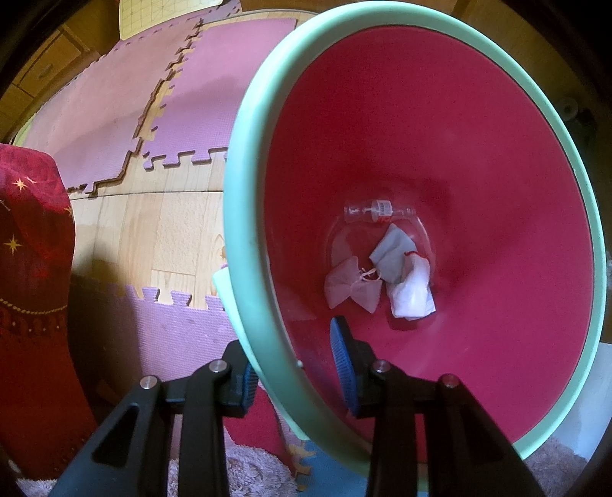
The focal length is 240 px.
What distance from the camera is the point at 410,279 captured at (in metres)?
0.229

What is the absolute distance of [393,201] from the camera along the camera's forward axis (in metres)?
0.273

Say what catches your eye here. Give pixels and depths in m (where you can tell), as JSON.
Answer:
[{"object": "small clear bottle", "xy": [377, 212]}, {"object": "red bin", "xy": [245, 237], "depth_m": 0.062}, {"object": "pale mesh pouch", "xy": [352, 289]}]

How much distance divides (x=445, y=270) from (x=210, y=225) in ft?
1.063

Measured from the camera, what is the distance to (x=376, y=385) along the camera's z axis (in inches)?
2.73

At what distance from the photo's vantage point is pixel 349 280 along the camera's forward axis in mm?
277

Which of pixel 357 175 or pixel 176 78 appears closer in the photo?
pixel 357 175

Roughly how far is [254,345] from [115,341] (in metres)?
0.420

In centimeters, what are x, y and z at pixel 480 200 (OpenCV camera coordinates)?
(19.3, -6.4, 18.8)

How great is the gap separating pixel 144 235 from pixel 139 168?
0.129 metres

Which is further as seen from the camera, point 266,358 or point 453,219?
point 453,219

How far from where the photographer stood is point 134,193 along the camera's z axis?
32.3cm

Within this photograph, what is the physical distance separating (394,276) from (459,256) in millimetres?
88

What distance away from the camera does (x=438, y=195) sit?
239 mm

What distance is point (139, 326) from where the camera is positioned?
309 mm

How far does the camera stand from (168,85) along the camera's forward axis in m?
0.334

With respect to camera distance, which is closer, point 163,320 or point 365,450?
point 365,450

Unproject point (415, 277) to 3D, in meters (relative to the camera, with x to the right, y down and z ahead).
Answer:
(0.123, 0.018, 0.226)
